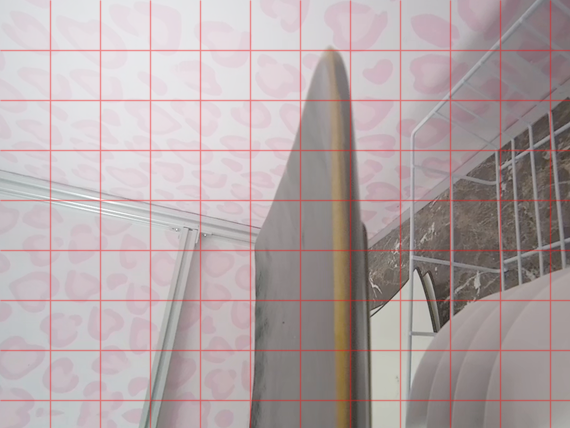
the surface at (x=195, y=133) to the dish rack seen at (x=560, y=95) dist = 50.6 centimetres.
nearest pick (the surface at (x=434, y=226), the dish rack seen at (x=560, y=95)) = The dish rack seen at (x=560, y=95).
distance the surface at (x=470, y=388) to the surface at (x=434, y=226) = 40.6 centimetres.
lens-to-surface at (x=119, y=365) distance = 74.8 centimetres.
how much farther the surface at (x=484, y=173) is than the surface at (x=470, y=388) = 28.5 centimetres.
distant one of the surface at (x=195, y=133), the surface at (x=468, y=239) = The surface at (x=195, y=133).
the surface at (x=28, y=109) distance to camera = 64.3 centimetres.
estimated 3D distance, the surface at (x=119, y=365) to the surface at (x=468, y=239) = 68.8 centimetres.
